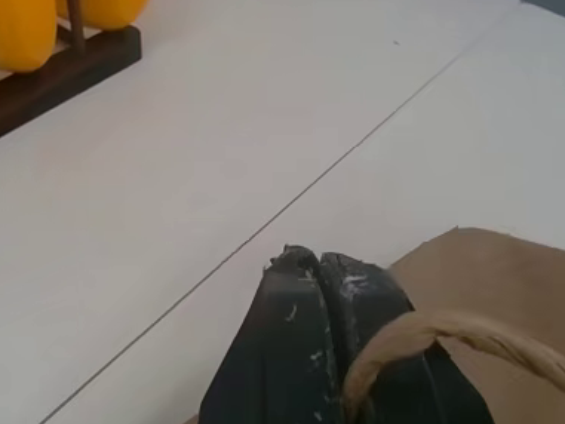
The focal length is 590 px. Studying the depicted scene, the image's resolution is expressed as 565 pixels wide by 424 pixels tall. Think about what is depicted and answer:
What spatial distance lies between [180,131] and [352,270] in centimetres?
30.3

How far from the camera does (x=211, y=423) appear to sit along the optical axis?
60 mm

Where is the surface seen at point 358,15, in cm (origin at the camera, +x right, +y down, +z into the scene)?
(6.5, -16.9, 50.4)

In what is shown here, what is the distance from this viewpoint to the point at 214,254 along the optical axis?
0.995 feet

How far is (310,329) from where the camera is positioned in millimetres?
69

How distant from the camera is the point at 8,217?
30.2cm

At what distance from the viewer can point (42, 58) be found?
1.058 ft

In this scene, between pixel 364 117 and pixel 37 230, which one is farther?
pixel 364 117

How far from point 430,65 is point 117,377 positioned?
337mm

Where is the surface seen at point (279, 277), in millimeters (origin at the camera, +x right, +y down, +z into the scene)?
(0, 9, 82)

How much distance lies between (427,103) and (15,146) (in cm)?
27.8

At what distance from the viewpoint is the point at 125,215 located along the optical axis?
31.4 centimetres

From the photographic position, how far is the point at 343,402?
6.1 centimetres

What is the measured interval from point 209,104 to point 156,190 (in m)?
0.088

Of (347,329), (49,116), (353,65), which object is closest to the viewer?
(347,329)

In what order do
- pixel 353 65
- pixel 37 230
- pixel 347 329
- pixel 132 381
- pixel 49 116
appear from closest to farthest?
pixel 347 329 < pixel 132 381 < pixel 37 230 < pixel 49 116 < pixel 353 65

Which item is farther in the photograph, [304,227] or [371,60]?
[371,60]

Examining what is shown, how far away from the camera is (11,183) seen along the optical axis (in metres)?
0.319

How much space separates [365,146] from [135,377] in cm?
20.9

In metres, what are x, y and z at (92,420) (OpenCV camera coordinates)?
(-0.078, 0.086, 0.235)

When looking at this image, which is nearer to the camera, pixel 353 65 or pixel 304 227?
pixel 304 227

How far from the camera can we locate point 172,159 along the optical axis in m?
0.349

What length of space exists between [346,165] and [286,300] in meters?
0.296
